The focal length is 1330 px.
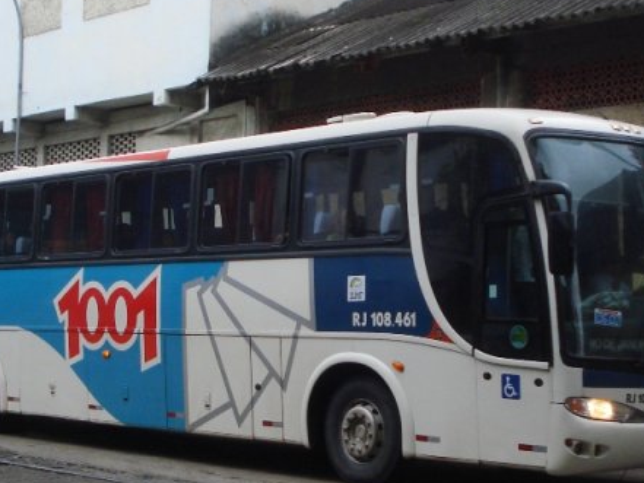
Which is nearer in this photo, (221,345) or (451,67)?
(221,345)

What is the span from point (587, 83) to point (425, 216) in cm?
721

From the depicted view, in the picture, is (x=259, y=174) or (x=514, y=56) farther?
(x=514, y=56)

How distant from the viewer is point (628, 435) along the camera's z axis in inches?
370

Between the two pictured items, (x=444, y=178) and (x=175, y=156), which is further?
(x=175, y=156)

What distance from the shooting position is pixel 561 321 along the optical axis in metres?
9.34

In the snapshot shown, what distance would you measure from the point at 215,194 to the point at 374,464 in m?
3.12

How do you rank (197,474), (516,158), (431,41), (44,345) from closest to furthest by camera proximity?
1. (516,158)
2. (197,474)
3. (44,345)
4. (431,41)

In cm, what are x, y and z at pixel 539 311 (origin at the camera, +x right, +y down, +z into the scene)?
(154, 50, 944)

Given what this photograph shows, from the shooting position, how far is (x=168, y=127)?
22.7 metres

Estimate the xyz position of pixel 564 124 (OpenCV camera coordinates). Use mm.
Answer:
(1816, -875, 10023)

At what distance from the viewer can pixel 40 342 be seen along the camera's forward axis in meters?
14.4

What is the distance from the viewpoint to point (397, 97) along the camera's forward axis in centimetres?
1924

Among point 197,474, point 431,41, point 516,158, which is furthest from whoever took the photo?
point 431,41

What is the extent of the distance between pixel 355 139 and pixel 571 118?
6.17 ft

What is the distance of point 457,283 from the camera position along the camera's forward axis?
10.0 metres

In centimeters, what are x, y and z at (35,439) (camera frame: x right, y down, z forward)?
(-319, 221, 1482)

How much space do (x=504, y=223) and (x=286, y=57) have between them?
10.5 metres

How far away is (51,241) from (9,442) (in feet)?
7.23

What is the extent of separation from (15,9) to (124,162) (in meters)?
13.1

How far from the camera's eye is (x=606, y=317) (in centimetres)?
945

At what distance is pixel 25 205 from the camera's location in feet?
48.1

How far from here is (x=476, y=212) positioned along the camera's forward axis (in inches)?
393
